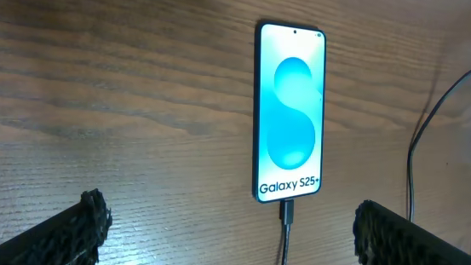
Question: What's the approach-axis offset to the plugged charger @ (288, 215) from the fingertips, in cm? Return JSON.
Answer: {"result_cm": 12.3}

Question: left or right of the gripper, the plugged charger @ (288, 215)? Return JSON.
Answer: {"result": "right"}

